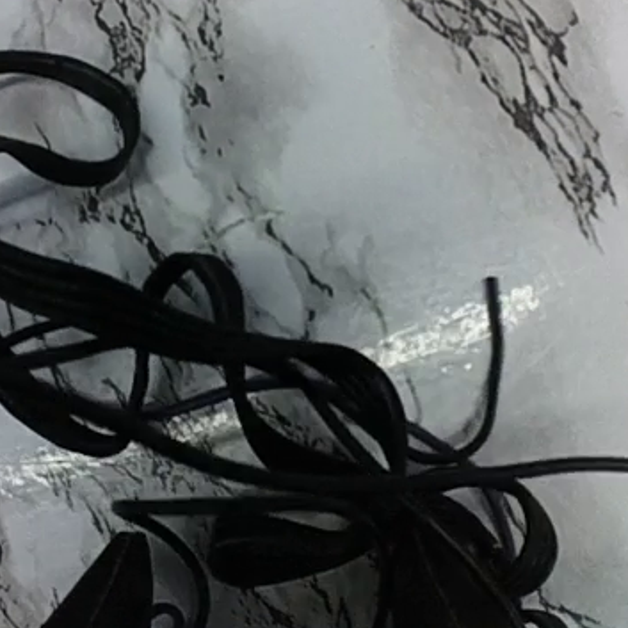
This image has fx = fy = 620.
Next target the marble: what gripper-frame move gets the fingertips there, in cm?
Right 3.0 centimetres / up 7.2 centimetres / forward 5.4 centimetres
